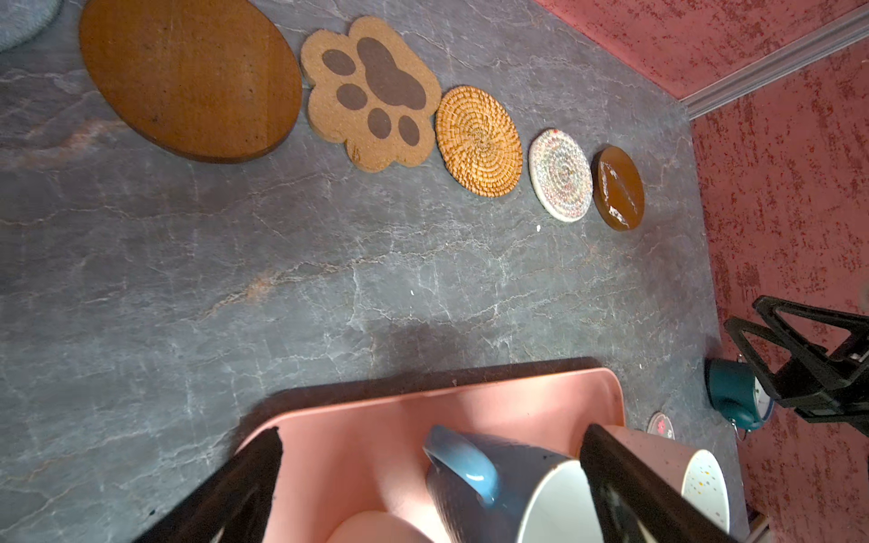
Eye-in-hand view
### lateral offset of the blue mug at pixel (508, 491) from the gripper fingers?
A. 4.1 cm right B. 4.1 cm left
A

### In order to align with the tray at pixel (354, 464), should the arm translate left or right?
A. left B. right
A

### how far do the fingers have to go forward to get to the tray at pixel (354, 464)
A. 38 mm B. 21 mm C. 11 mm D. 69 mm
D

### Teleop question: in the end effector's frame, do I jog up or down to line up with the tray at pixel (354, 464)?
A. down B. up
A

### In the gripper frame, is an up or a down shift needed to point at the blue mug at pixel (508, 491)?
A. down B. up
A

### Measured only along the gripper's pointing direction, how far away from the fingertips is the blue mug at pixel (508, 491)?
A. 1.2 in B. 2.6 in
A

